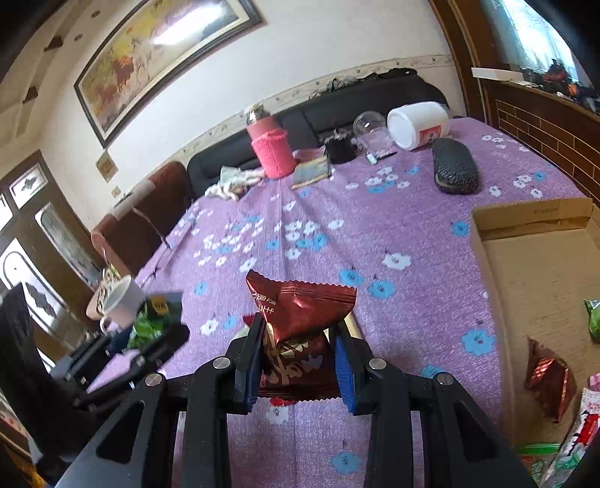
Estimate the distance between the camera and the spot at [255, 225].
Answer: Approx. 39.4cm.
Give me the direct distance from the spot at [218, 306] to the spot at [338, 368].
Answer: Approx. 22.1cm.
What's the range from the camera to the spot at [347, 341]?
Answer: Approx. 9.0cm.
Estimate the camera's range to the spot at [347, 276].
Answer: Approx. 22.2cm.
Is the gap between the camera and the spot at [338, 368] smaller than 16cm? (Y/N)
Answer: Y.
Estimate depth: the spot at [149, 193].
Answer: Approx. 129.9cm.
